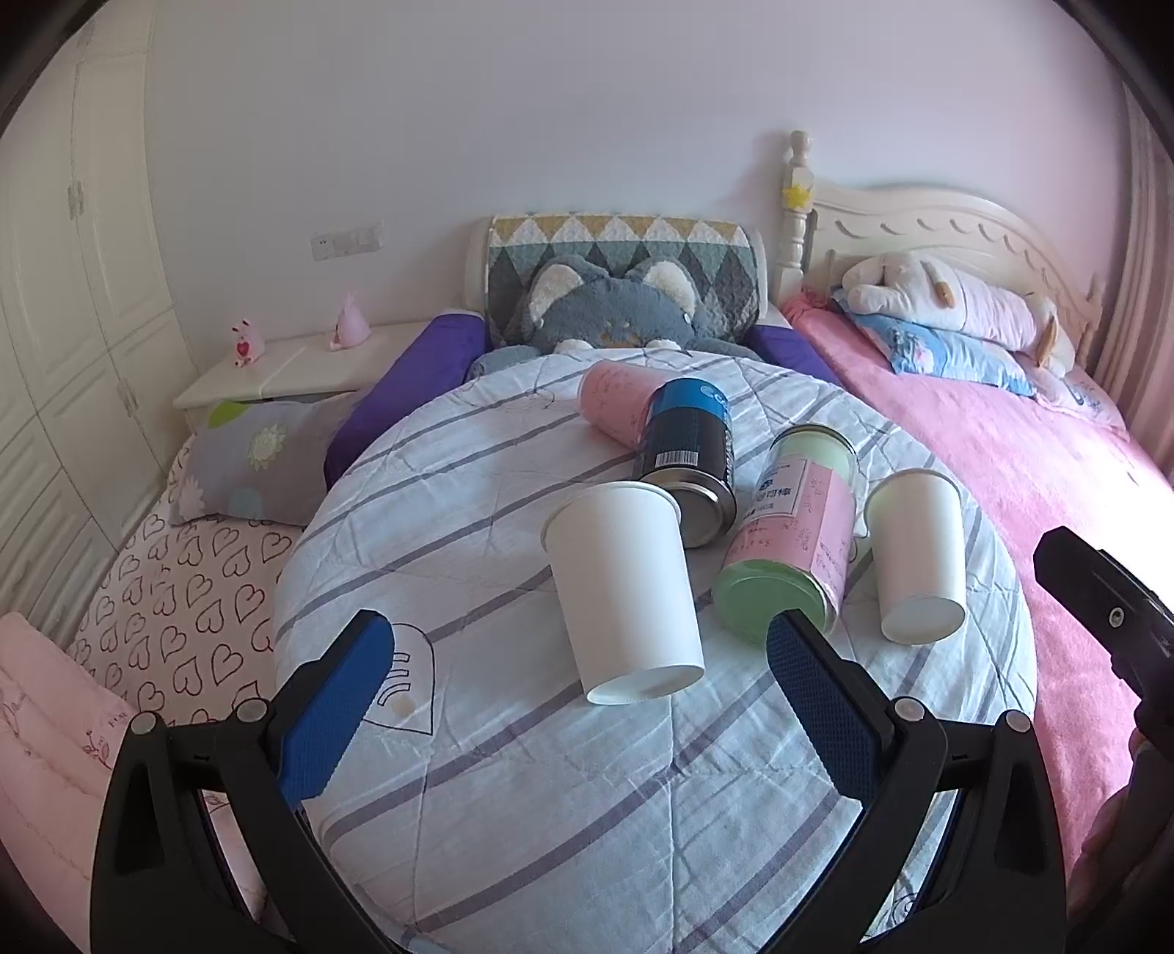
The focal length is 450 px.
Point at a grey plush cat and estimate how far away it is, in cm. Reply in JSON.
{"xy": [572, 306], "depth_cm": 89.0}
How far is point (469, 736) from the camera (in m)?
0.18
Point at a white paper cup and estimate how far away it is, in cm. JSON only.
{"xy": [613, 541], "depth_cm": 19.5}
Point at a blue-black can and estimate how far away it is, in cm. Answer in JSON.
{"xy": [687, 442], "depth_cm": 25.1}
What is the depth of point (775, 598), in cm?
18.8
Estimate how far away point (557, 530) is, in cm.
21.6
